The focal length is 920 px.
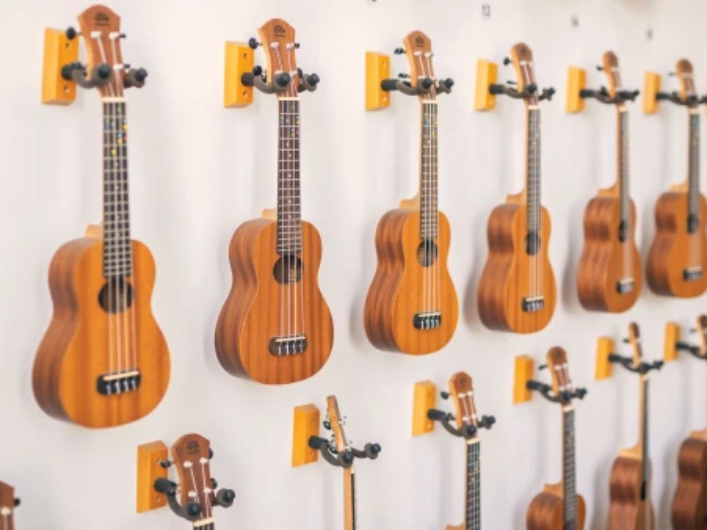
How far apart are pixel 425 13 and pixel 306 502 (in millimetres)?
1406

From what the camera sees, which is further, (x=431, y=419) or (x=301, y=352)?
(x=431, y=419)

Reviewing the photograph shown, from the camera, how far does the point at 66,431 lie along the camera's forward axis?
1.98 meters

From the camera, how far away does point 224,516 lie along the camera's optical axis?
90.3 inches

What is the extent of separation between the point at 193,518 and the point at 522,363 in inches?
52.1

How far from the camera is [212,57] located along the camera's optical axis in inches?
85.6

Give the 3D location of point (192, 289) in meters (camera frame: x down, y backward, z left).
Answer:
(0.06, -2.18, 0.38)

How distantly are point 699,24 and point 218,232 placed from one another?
87.2 inches

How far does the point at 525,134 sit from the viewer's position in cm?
283

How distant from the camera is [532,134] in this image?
9.07 ft

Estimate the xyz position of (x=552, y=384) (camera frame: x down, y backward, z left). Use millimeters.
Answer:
(391, -3031, -649)

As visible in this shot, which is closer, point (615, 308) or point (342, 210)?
point (342, 210)

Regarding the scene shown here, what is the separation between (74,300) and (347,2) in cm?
114

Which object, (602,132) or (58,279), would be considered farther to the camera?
(602,132)

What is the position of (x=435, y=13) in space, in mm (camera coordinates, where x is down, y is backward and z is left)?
(-725, -2660, -234)

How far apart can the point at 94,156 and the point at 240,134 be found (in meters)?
0.39

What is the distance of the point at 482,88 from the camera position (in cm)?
276

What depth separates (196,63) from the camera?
215 centimetres

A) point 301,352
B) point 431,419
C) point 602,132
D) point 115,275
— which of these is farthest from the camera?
point 602,132

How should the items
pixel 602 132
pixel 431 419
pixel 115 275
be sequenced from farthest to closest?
pixel 602 132, pixel 431 419, pixel 115 275

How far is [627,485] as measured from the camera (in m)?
3.19

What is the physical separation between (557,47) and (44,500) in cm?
208

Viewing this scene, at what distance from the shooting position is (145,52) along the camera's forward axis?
2051 millimetres
